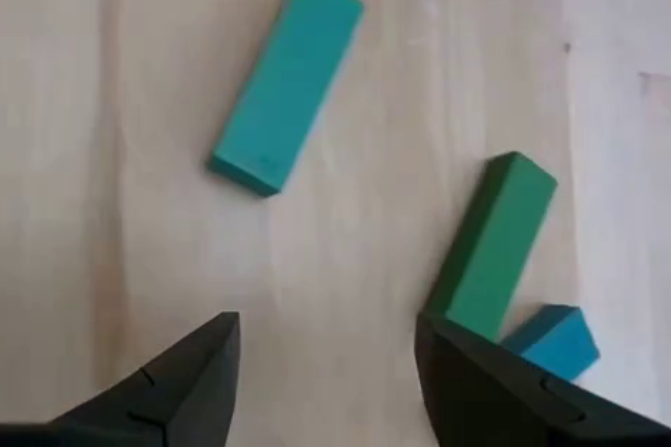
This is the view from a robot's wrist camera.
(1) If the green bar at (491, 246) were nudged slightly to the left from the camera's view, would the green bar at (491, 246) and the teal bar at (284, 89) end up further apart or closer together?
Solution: closer together
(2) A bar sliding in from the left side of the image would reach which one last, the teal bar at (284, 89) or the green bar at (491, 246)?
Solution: the green bar
